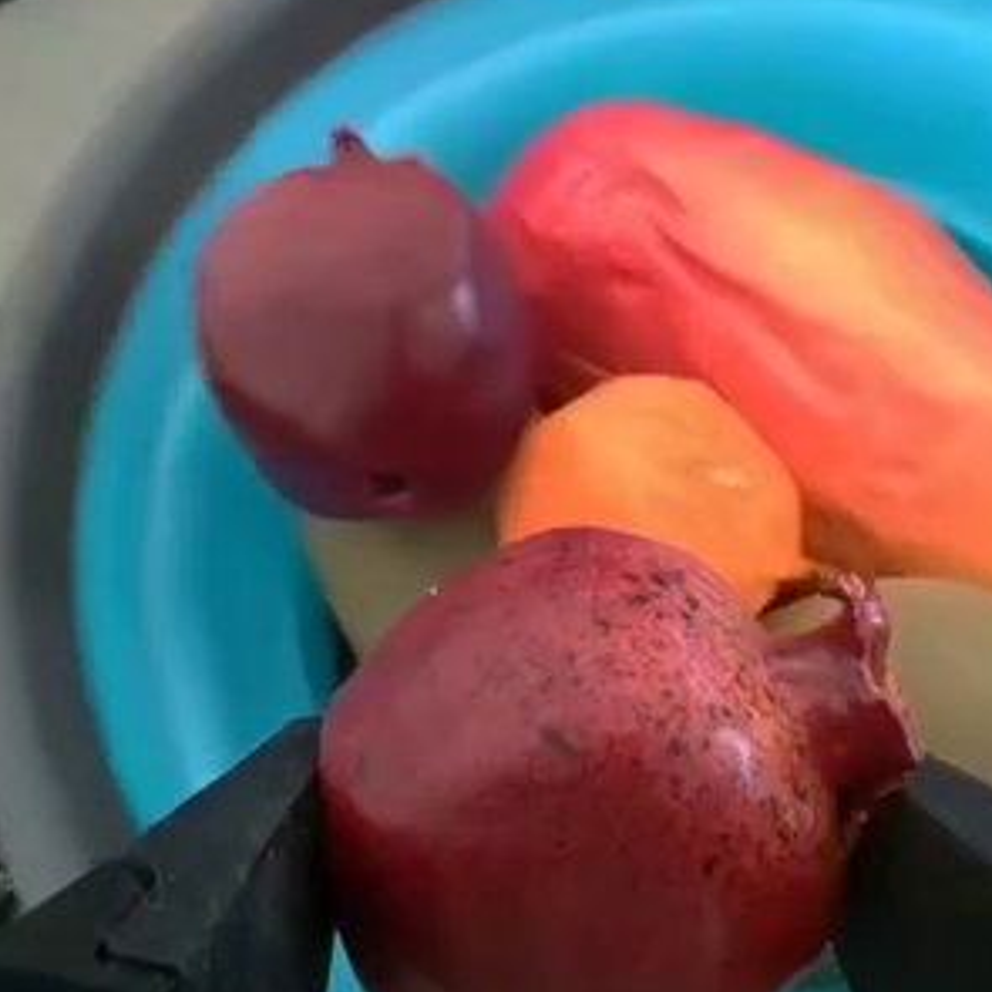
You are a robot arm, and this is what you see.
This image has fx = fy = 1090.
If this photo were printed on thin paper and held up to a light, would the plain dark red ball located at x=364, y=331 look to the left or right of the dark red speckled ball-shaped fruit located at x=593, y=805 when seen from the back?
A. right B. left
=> A
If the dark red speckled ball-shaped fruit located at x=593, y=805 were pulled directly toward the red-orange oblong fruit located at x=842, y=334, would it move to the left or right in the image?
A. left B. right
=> B
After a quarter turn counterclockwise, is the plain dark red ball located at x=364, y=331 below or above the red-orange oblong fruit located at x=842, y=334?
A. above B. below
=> B
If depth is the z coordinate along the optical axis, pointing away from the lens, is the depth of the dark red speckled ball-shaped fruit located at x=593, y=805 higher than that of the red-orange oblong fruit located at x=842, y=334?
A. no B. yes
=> A
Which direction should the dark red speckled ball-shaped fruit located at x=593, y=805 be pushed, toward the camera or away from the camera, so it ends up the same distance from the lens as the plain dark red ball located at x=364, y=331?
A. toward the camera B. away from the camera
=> B
